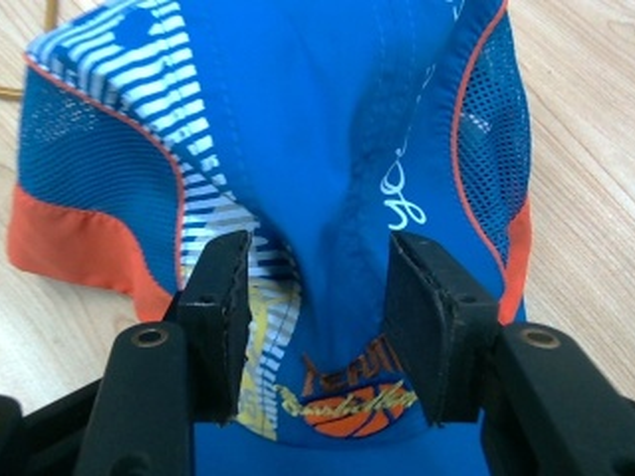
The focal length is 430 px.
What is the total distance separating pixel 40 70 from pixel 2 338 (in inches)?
4.84

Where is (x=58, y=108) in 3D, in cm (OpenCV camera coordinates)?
(-7.5, -3.8, 11.9)

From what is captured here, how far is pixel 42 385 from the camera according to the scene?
0.170m

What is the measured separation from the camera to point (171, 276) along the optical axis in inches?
5.25

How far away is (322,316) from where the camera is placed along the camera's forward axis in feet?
0.350

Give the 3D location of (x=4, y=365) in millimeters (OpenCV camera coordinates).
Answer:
(-132, 54, 170)

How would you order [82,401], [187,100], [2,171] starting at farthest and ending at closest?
[2,171], [187,100], [82,401]

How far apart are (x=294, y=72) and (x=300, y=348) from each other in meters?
0.068

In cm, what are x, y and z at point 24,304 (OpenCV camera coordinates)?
(-12.7, 2.9, 17.6)

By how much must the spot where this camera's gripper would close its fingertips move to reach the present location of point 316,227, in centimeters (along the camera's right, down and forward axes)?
(0.0, -0.9, -1.3)

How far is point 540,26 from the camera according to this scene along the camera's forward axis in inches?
9.04

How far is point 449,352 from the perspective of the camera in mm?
71

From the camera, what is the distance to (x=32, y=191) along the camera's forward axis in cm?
13.6

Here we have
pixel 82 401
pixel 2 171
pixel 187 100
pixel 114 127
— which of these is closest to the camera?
pixel 82 401

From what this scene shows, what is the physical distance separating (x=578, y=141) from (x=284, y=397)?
0.189m

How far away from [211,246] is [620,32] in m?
0.252

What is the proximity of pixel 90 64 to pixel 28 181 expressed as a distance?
0.058m

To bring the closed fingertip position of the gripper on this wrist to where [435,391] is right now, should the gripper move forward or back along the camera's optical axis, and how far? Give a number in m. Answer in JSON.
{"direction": "back", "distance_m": 0.038}

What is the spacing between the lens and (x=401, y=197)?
0.423 feet

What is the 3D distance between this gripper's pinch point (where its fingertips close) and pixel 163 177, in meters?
0.053

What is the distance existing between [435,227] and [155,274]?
0.298ft

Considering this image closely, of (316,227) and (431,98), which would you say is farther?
(431,98)

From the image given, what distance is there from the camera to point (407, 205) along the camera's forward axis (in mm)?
128

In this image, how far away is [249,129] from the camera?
98 mm

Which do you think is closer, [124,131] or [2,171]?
[124,131]

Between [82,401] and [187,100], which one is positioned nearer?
[82,401]

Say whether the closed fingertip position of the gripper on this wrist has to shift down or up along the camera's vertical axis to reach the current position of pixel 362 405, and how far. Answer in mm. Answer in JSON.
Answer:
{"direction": "down", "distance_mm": 40}
